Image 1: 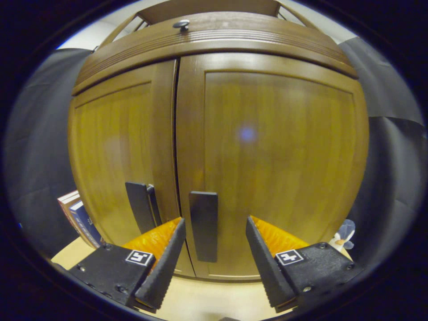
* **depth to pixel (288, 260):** 6.1 cm.
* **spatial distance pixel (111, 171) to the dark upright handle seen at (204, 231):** 18.1 cm.
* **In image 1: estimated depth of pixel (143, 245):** 8.6 cm.
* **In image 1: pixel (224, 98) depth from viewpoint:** 14.2 cm.
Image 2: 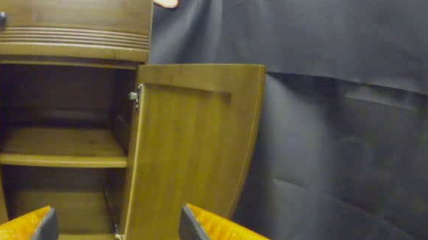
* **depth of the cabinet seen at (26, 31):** 28.8 cm.
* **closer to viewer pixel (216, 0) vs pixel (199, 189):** Pixel (199, 189).
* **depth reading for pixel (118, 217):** 52.9 cm.
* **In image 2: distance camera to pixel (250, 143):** 24.1 cm.
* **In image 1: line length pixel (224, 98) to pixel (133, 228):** 29.7 cm.
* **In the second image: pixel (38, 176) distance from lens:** 66.4 cm.
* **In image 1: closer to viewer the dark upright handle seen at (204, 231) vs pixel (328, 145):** Pixel (328, 145).
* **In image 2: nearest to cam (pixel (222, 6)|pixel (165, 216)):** Pixel (165, 216).
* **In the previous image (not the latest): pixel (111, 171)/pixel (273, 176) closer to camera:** Pixel (273, 176).
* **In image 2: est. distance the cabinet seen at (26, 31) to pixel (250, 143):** 40.5 cm.
